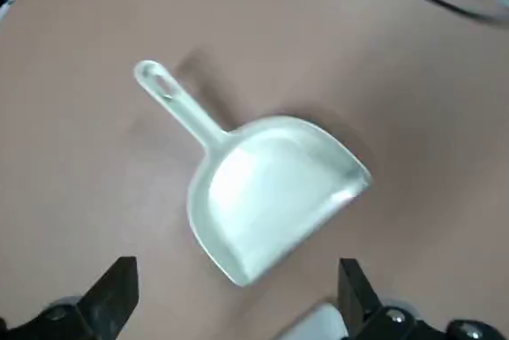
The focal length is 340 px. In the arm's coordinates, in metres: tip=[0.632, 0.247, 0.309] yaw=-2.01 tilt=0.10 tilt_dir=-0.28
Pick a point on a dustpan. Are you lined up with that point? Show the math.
Dustpan: at (266, 192)
Going straight down, the gripper lands at: (259, 182)
Gap right in the image ≈ 0.010 m
Gap up in the image ≈ -0.014 m
Image right, in the arm's axes = (cos(yaw), sin(yaw)) = (cos(-2.01), sin(-2.01)) = (-0.425, -0.905)
Image up, in the arm's axes = (-sin(yaw), cos(yaw)) = (0.905, -0.425)
Move = gap right × image right + gap up × image up = 0.010 × (-0.425, -0.905) + (-0.014) × (0.905, -0.425) = (-0.017, -0.003) m
New position = tip + move = (0.632, 0.247) + (-0.017, -0.003) = (0.615, 0.244) m
Length of the move = √((-0.017)² + (-0.003)²) = 0.017 m
Lined up (within 0.02 m)? 0.017 < 0.02, so yes
